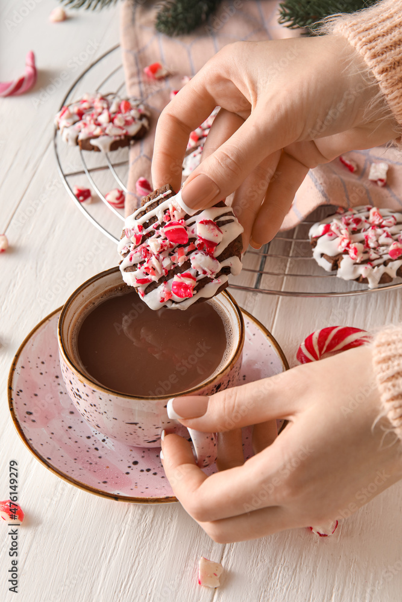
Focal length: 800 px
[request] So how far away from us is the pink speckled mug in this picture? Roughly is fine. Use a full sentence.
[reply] The depth of the pink speckled mug is 363 millimetres.
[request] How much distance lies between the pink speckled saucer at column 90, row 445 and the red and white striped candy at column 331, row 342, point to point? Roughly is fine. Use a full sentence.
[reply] The pink speckled saucer at column 90, row 445 and the red and white striped candy at column 331, row 342 sit about 145 millimetres from each other.
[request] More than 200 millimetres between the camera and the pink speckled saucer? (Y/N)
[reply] Y.
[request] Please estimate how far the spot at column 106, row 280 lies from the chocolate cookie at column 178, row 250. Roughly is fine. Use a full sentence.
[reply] Going straight from the spot at column 106, row 280 to the chocolate cookie at column 178, row 250 covers 46 millimetres.
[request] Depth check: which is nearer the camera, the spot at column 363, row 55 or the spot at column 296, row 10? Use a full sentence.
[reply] Of the spot at column 363, row 55 and the spot at column 296, row 10, the camera is closer to the spot at column 363, row 55.
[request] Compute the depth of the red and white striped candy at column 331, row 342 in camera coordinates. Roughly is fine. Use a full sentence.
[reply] The z-distance from the camera to the red and white striped candy at column 331, row 342 is 449 millimetres.
